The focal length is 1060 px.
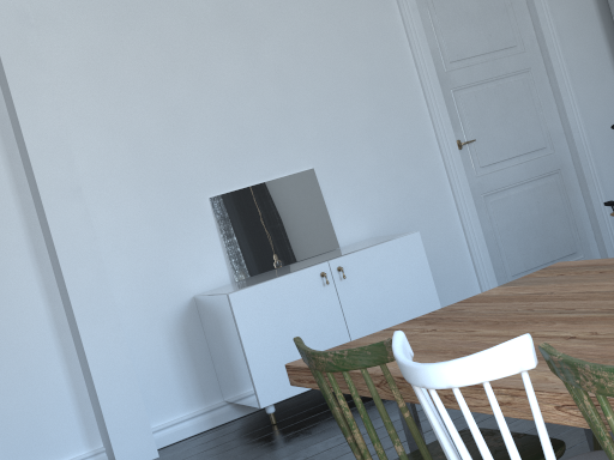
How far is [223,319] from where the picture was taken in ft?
18.5

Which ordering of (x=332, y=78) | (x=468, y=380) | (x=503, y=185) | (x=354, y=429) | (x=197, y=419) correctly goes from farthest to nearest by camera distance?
1. (x=503, y=185)
2. (x=332, y=78)
3. (x=197, y=419)
4. (x=354, y=429)
5. (x=468, y=380)

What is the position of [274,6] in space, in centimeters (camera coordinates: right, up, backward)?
(-20, 135, -631)

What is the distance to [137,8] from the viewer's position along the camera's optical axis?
19.5 ft

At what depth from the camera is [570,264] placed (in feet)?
10.9

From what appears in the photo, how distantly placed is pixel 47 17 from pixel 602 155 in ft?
12.7

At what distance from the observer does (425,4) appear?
22.4ft

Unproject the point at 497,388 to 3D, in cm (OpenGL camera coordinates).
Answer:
(37, -31, -207)

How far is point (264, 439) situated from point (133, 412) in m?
0.73

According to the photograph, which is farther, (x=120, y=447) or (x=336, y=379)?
(x=120, y=447)

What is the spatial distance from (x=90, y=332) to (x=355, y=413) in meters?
1.43

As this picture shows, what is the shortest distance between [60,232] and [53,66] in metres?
0.95

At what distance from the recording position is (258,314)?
217 inches

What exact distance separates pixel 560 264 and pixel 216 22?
3364 mm

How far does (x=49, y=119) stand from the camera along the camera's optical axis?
549cm

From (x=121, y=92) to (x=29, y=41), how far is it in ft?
2.03

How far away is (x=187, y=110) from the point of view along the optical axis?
603 centimetres

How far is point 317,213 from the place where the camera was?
630cm

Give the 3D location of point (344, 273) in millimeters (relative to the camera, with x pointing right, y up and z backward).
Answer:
(204, -235, -5754)

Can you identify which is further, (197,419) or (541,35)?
(541,35)

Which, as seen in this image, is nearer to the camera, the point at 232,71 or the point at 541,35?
the point at 232,71

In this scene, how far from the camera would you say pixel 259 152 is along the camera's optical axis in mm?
6204

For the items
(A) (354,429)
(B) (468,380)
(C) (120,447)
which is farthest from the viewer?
(C) (120,447)
